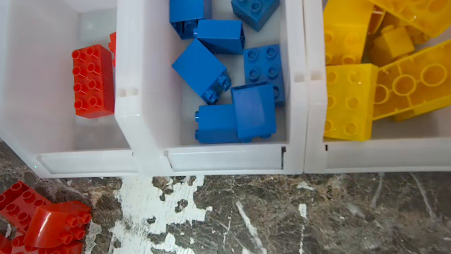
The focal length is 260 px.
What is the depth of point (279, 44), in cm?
24.0
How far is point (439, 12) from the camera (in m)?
0.170
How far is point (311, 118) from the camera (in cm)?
16.2
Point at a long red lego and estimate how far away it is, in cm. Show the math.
Pixel: (92, 58)
Edges: (91, 46), (95, 117)
Apparent size = sqrt((95 - 91)^2 + (117 - 46)^2) = 71 px
Real size ≈ 6.7 cm
Distance = focal length * real size / apparent size = 260 * 6.7 / 71 = 24.5 cm
